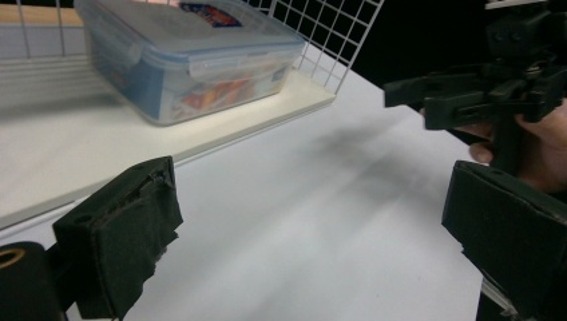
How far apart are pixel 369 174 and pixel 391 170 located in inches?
1.57

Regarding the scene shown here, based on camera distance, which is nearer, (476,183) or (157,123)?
(476,183)

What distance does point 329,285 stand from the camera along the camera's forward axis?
0.203 m

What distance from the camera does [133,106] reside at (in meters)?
0.249

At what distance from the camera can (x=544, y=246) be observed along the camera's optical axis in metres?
0.065

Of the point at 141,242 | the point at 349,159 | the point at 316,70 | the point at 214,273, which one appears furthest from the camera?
the point at 316,70

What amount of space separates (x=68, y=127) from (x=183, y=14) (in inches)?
5.34

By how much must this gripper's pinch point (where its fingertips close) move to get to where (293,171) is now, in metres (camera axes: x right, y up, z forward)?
(0.000, -0.003, 0.170)

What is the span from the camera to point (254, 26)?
0.974 feet

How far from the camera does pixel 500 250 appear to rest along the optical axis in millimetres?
75

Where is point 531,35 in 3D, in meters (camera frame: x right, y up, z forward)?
(0.186, 0.094, 0.216)

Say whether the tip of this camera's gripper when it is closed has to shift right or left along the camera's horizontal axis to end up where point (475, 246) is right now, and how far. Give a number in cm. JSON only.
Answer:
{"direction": "right", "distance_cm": 4.5}

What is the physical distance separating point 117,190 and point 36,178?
0.511 feet

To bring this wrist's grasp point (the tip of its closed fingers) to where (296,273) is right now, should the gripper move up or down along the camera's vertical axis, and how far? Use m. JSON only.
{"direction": "down", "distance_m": 0.071}

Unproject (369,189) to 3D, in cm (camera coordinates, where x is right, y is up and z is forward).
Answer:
(9.1, -3.0, 30.6)

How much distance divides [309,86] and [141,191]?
0.375 metres

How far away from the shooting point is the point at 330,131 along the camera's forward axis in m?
0.368

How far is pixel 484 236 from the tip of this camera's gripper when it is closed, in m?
0.059

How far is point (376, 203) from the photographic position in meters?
0.290

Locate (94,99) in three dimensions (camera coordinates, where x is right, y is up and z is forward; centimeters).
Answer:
(-15.8, 5.1, 24.1)

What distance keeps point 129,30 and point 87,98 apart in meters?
0.074

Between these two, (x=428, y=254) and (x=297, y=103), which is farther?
(x=297, y=103)

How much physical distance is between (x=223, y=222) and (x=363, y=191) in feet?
0.499

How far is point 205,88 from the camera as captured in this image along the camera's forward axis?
0.809 ft

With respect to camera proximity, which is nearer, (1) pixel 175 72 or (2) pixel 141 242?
(2) pixel 141 242

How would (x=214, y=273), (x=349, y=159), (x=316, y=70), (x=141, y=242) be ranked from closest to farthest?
1. (x=141, y=242)
2. (x=214, y=273)
3. (x=349, y=159)
4. (x=316, y=70)

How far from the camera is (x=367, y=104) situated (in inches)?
18.79
